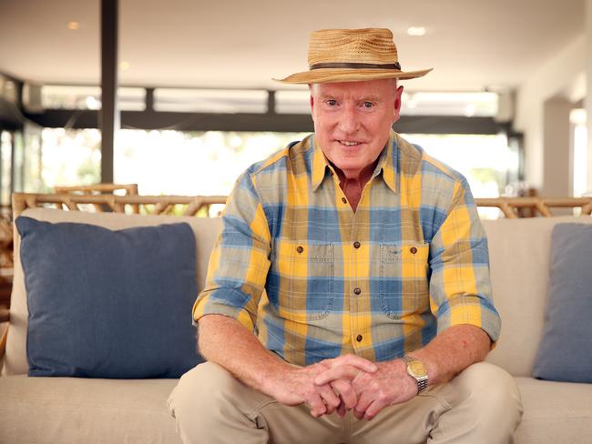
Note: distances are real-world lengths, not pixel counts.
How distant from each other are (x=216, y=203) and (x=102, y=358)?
2.30 feet

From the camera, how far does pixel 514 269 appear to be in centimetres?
232

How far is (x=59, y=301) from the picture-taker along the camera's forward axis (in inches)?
84.0

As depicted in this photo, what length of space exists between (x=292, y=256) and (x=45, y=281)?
74 centimetres

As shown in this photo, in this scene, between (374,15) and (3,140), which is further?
(3,140)

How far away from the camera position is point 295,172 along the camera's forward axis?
1.90 m

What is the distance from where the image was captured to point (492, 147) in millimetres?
13109

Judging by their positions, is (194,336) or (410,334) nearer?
(410,334)

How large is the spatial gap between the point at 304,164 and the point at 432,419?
0.65 metres

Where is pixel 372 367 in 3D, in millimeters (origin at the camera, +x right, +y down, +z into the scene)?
(139, 263, 1475)

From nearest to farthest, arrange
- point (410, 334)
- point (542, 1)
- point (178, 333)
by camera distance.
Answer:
point (410, 334), point (178, 333), point (542, 1)

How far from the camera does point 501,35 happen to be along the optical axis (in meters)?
9.06

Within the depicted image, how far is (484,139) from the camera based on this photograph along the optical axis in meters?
13.2

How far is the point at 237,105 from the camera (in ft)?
41.4

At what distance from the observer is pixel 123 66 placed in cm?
1098

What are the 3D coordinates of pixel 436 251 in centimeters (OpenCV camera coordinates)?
(31, 7, 179)

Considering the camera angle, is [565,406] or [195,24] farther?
[195,24]

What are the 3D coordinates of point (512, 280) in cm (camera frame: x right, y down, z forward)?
(61, 17, 231)

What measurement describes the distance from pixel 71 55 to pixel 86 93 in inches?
81.0

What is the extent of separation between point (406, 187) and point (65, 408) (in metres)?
0.93

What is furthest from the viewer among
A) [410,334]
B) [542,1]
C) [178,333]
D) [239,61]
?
[239,61]

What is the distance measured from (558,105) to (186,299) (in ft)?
31.2

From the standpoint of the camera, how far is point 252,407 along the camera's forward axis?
5.11 feet
